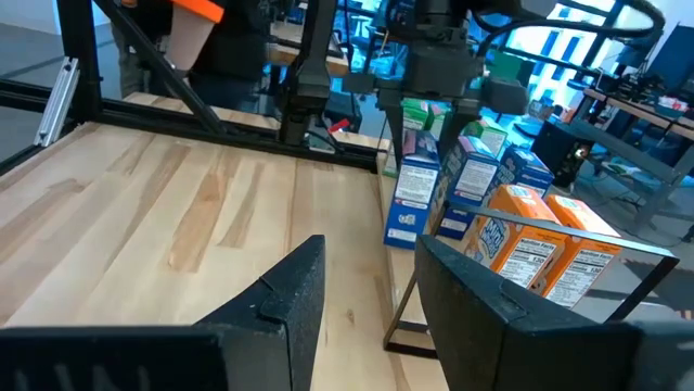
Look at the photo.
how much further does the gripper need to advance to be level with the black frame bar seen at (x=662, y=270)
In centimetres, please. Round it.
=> About 16 centimetres.
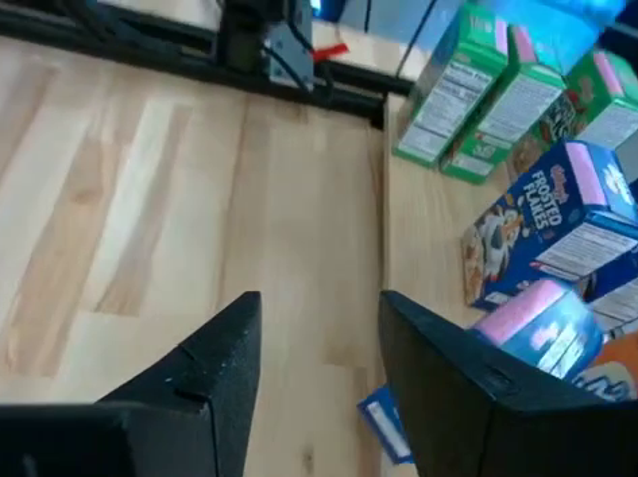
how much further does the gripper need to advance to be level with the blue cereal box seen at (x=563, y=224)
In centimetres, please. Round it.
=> About 16 centimetres.
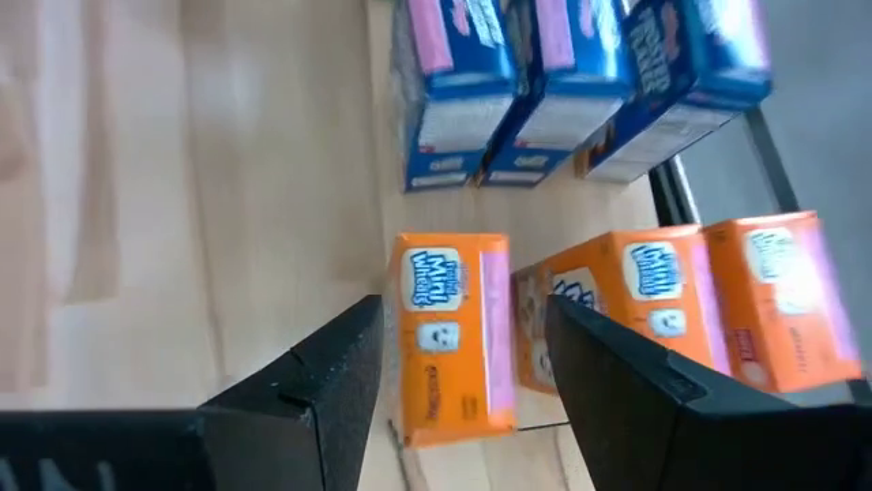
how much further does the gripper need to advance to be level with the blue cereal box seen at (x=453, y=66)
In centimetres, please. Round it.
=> About 10 centimetres.
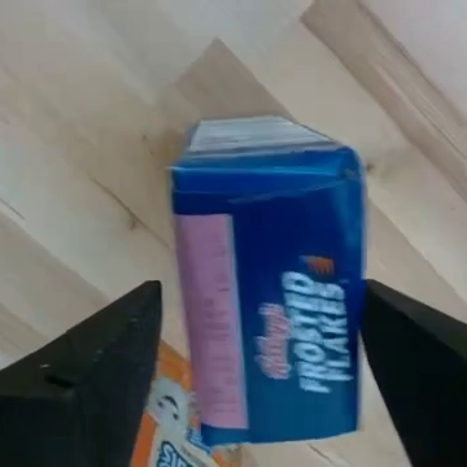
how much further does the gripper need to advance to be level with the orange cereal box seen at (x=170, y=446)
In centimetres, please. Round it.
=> About 4 centimetres.
